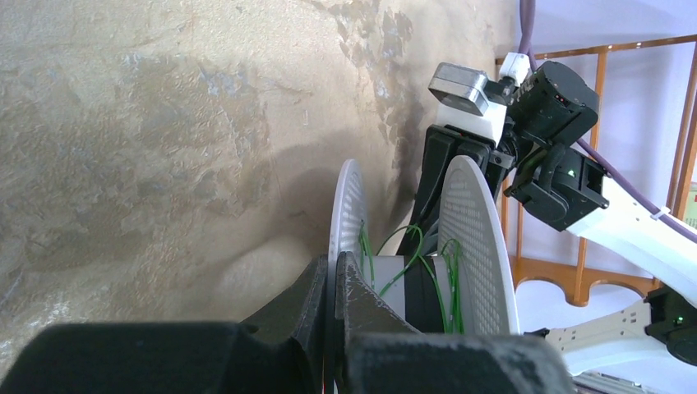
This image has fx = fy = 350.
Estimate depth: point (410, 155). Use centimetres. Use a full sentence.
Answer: The range from the camera to point (410, 155) is 36.8 cm.
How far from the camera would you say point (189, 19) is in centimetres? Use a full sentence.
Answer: In this image, the depth of point (189, 19) is roughly 16.2 cm.
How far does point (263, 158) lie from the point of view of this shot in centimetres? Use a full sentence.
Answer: The z-distance from the camera to point (263, 158) is 20.7 cm.
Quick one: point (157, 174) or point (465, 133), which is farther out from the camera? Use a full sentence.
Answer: Of the pair point (465, 133) and point (157, 174), the one farther out is point (465, 133).
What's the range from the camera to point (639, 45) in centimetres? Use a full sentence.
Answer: From where the picture was taken, point (639, 45) is about 61.8 cm away.
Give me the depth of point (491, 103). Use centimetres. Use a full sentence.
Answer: Point (491, 103) sits 28.1 cm from the camera.
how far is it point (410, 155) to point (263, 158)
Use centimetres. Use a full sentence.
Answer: The 3D distance between point (410, 155) and point (263, 158) comes to 19.8 cm.
